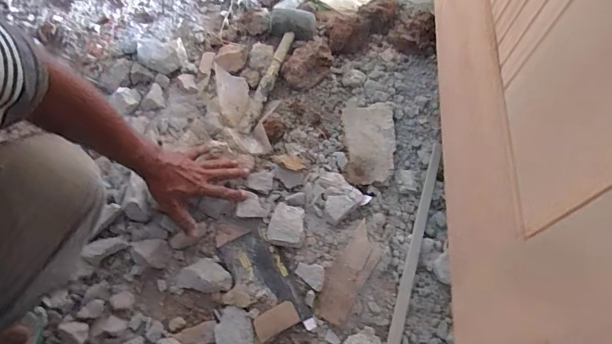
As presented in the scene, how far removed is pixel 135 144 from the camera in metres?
0.57

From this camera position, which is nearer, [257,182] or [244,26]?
[257,182]

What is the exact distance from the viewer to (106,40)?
0.87 m

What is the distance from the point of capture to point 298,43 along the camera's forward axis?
899 mm

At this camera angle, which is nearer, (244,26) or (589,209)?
(589,209)

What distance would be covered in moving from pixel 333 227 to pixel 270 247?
111 millimetres

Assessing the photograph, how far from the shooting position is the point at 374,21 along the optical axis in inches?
35.31

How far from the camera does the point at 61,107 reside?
51.8cm

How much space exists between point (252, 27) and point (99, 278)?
22.66 inches

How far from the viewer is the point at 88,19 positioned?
0.90m

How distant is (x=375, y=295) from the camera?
665 millimetres

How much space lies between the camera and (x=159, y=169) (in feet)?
1.98

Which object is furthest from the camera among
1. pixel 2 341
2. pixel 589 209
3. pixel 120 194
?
pixel 120 194

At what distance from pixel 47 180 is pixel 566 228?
50.9cm

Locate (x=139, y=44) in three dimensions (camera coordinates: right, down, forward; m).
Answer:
(-0.330, -0.252, 0.831)

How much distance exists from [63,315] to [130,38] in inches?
21.28

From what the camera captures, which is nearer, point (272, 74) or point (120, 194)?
point (120, 194)

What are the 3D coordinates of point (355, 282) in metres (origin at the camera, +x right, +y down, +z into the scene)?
(0.077, 0.174, 0.660)

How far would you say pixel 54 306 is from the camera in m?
0.64

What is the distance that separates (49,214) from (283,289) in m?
0.35

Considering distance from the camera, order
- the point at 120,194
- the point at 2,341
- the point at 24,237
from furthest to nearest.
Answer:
the point at 120,194, the point at 2,341, the point at 24,237

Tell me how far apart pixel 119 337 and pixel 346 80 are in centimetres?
61.8

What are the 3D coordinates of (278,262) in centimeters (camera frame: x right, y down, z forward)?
(-4.5, 14.6, 67.9)
